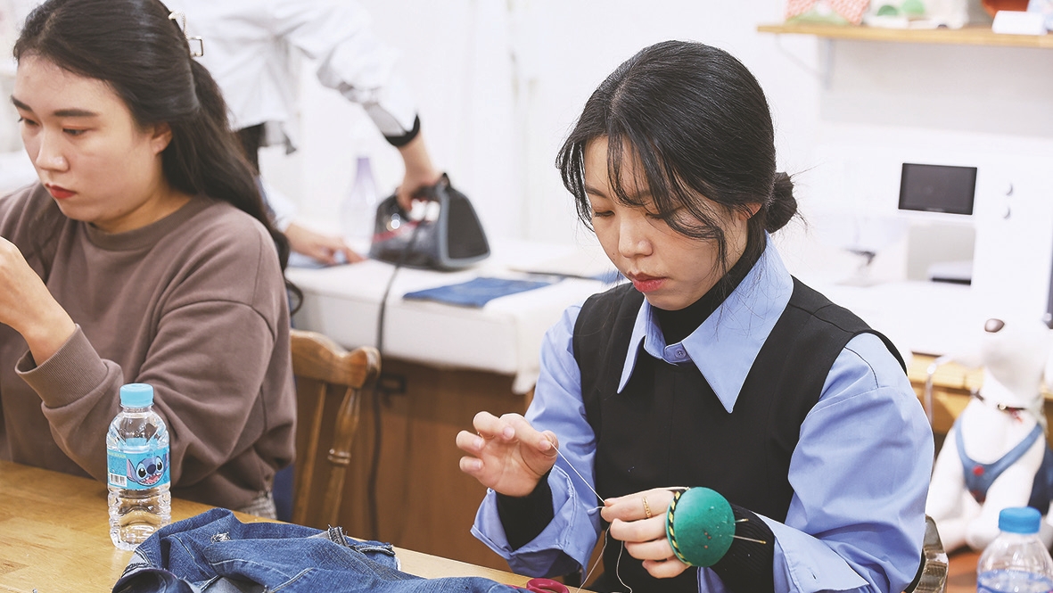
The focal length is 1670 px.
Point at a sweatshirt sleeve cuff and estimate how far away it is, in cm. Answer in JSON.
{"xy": [64, 372], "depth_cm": 183.8}
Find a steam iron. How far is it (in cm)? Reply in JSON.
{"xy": [430, 231], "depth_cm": 270.6}
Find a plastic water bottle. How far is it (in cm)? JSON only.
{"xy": [138, 468], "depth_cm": 177.6}
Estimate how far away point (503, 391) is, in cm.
256.4
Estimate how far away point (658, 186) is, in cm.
165.3
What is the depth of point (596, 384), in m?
1.87
